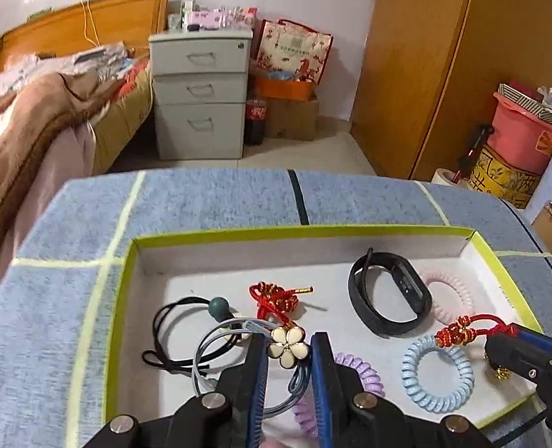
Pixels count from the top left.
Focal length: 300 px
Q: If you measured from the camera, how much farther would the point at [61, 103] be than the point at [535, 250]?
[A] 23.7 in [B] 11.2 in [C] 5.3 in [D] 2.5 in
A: [B]
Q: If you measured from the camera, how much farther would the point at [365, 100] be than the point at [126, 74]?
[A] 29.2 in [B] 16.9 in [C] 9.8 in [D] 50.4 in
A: [B]
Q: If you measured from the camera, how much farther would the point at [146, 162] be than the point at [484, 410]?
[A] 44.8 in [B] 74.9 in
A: [A]
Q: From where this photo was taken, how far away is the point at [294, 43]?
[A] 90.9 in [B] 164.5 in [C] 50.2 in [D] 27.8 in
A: [C]
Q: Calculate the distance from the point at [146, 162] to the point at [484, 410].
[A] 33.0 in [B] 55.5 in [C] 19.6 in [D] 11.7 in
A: [B]
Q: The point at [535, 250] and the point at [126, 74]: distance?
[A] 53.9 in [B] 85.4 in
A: [A]
